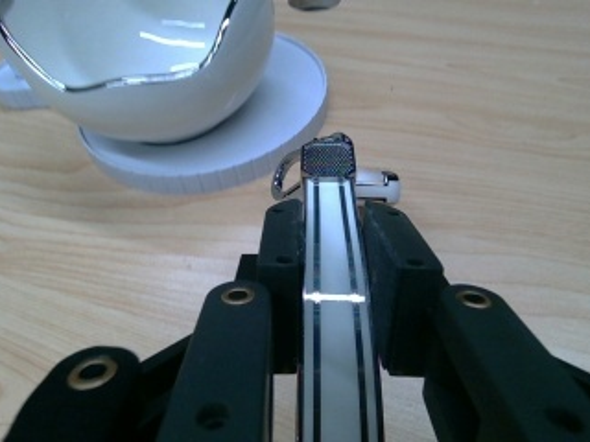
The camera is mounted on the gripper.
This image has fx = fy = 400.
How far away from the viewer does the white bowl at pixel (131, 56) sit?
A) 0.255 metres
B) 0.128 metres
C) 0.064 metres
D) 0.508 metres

A

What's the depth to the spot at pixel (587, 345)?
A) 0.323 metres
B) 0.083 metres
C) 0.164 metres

C

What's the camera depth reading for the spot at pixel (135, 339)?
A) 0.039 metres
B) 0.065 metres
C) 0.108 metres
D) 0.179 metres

D

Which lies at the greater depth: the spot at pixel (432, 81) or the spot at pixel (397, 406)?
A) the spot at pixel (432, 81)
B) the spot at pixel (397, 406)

A

